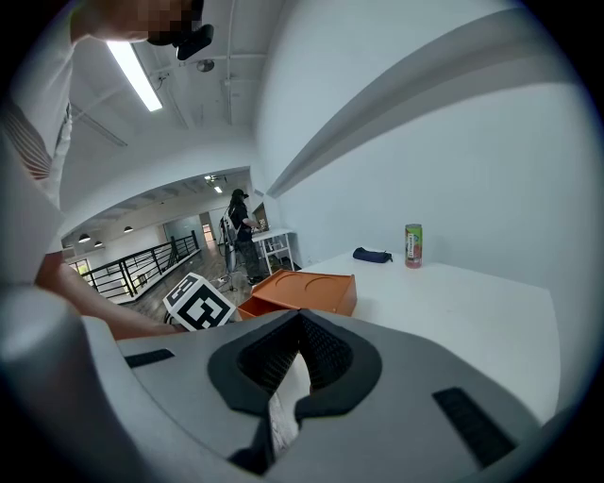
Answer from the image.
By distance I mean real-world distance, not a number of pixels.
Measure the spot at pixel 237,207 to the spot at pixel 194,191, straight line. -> around 125.5 in
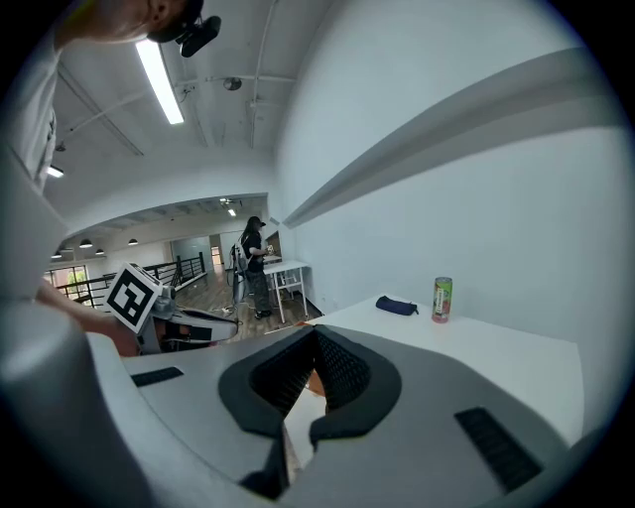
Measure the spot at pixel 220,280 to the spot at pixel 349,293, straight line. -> around 167.4 in
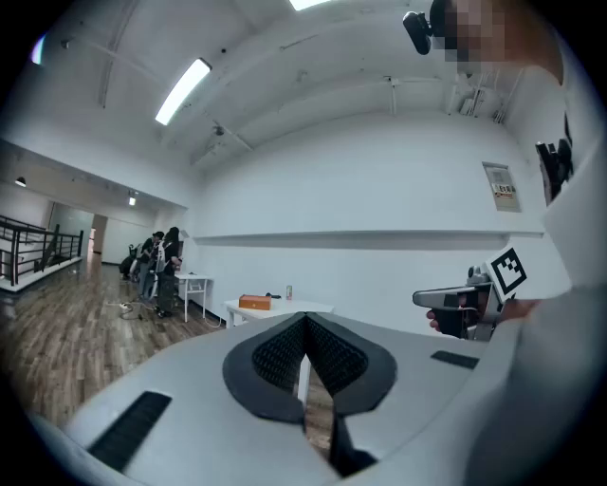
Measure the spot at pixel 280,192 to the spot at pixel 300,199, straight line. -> around 13.0 in
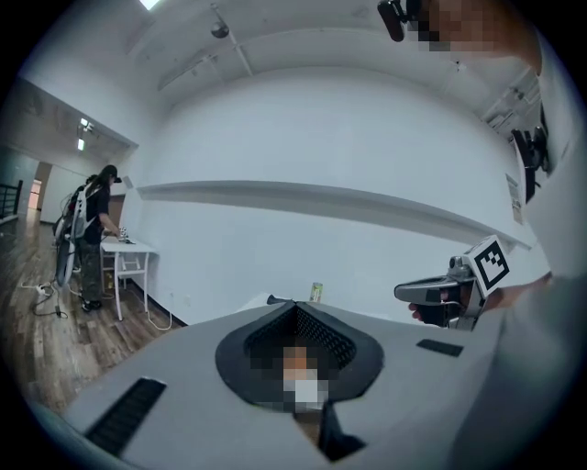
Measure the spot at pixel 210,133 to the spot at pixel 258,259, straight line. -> around 50.7 in
